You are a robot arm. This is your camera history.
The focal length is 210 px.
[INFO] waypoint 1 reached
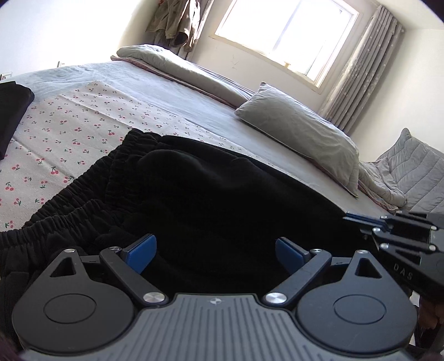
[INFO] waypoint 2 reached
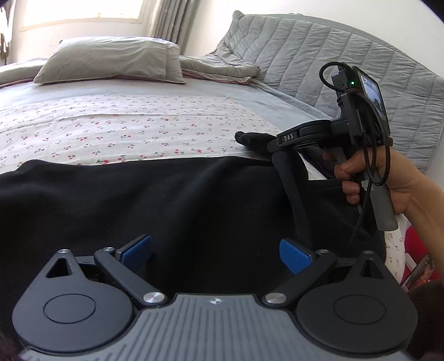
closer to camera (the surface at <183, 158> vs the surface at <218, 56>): The surface at <183, 158>.
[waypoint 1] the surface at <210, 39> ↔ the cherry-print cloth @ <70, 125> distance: 228 cm.
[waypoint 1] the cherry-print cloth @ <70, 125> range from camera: 31 cm.
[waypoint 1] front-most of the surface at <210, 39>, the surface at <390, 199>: The surface at <390, 199>.
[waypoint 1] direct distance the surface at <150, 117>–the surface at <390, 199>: 143 cm.
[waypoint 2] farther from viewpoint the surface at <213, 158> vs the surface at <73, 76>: The surface at <73, 76>.
